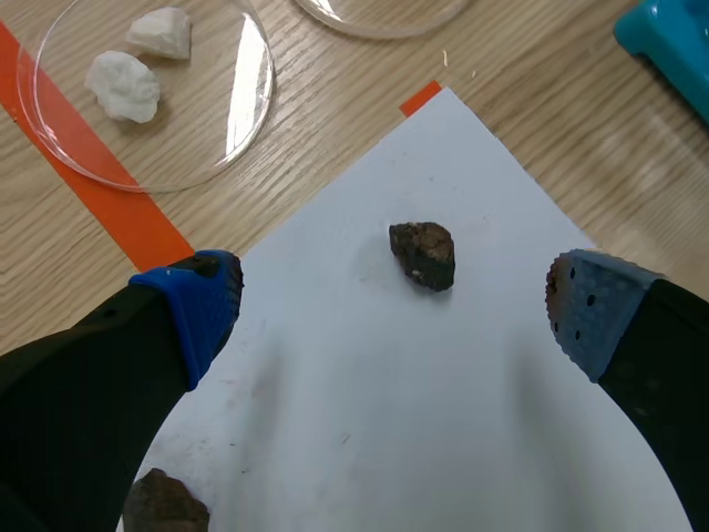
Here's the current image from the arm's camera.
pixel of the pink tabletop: pink tabletop not visible
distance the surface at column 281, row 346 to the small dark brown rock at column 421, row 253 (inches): 2.4
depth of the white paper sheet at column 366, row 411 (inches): 6.2
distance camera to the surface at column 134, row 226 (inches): 6.3
